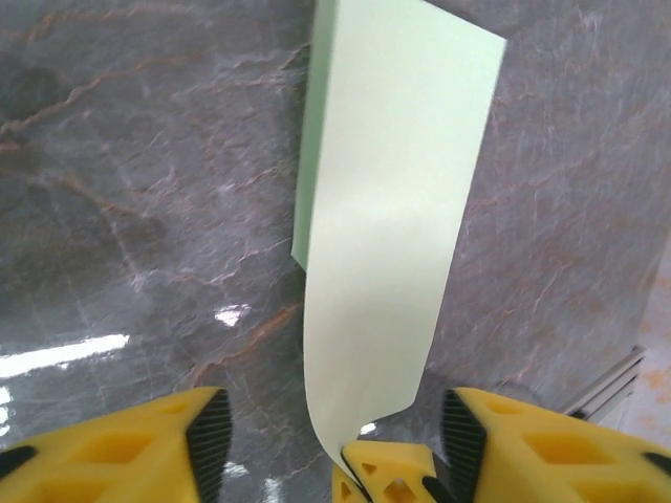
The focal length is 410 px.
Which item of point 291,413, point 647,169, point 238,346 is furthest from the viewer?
point 647,169

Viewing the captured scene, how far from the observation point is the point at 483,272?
25.3 cm

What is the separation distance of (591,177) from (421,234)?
19.8cm

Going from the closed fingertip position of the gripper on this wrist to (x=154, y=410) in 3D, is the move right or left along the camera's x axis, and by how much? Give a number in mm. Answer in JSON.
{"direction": "left", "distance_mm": 34}

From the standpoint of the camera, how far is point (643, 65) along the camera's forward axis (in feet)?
1.044

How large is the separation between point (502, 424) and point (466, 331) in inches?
7.73

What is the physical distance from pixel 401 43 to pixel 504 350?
232 millimetres

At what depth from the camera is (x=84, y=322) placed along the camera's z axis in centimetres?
11.9

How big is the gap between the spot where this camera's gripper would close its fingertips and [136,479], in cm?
4.7

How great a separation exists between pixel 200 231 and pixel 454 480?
0.327ft

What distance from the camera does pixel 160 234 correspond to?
4.96 inches

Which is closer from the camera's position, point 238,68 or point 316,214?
point 238,68

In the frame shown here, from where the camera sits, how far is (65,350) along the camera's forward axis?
0.388ft

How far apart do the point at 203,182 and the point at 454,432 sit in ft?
0.325

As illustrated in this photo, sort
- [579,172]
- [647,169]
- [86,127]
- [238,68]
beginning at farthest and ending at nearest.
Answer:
[647,169] > [579,172] > [238,68] > [86,127]

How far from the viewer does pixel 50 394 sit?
119 mm

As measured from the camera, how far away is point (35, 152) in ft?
0.332

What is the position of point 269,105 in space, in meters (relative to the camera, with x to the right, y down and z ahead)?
(-0.020, -0.049, 0.136)

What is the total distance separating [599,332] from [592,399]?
0.112 m

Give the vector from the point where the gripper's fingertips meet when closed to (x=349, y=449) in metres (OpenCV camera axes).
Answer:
(0.007, 0.048, 0.079)

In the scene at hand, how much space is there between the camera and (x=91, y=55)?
4.06 inches

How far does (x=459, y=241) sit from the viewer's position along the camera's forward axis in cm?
22.7

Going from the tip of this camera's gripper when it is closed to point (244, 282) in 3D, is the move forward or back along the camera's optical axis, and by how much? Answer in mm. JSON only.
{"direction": "forward", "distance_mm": 56}

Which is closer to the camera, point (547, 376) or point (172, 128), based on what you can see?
point (172, 128)

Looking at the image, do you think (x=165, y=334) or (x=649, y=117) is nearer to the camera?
(x=165, y=334)

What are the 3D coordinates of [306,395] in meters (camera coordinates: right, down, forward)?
(-0.010, 0.062, 0.180)

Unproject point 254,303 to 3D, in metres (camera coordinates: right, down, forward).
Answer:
(-0.028, 0.019, 0.154)
